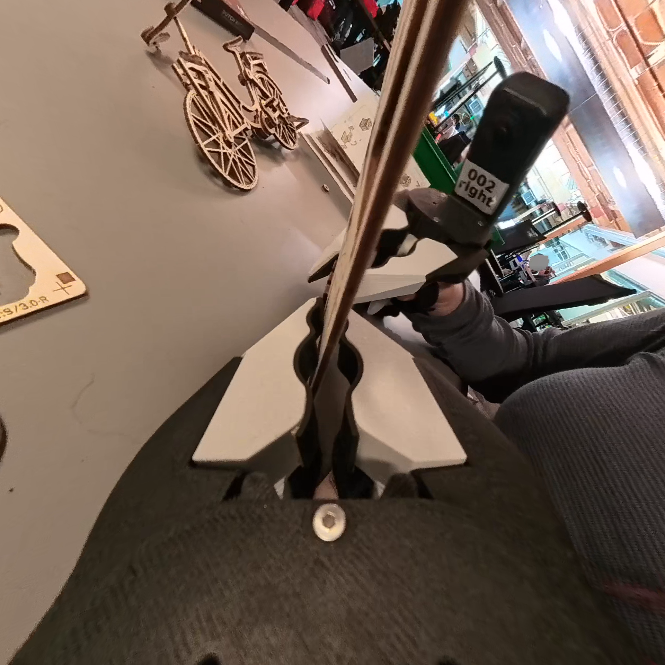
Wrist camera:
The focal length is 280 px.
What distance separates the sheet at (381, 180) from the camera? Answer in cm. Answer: 5.7 centimetres.
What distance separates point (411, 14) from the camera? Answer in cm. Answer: 4.9 centimetres.
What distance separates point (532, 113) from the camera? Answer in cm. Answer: 16.3 centimetres.
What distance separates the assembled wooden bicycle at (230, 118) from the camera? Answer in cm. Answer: 21.6 centimetres.
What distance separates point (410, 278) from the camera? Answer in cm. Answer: 17.5 centimetres.
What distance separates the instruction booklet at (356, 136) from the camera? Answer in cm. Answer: 42.3 centimetres.
